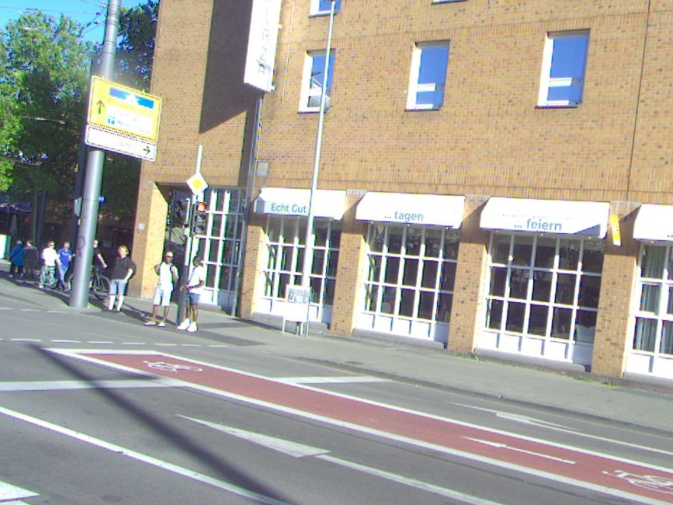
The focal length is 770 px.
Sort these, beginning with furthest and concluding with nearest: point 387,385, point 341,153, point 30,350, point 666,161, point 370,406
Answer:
point 341,153 → point 666,161 → point 387,385 → point 30,350 → point 370,406

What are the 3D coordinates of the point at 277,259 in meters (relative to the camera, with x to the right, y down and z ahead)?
(-1.77, 0.22, 24.24)

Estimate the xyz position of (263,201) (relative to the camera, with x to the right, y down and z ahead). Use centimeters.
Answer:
(-208, -143, 2336)

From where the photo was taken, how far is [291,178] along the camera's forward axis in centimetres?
2326

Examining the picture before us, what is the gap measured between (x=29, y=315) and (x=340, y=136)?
916cm

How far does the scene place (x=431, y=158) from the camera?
20151 mm

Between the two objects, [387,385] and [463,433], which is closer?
[463,433]

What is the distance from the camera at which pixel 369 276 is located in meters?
21.7

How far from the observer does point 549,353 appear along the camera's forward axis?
17760 mm

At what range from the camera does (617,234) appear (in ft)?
52.6

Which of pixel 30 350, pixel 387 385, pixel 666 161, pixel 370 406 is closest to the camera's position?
pixel 370 406

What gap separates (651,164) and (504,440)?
9.70 metres

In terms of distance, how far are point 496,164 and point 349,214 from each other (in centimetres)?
467

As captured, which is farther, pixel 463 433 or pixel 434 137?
pixel 434 137

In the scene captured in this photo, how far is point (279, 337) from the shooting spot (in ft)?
64.6

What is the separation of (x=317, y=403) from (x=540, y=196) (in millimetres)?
9792

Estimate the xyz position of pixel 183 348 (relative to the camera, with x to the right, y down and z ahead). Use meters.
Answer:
(-2.97, 1.85, 15.66)

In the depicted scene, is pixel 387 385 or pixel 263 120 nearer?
pixel 387 385

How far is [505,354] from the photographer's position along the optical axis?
60.0 feet

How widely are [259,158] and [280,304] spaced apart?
14.3ft

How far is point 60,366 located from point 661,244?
40.3 feet

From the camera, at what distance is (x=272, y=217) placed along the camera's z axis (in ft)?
78.2

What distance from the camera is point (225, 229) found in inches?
1000
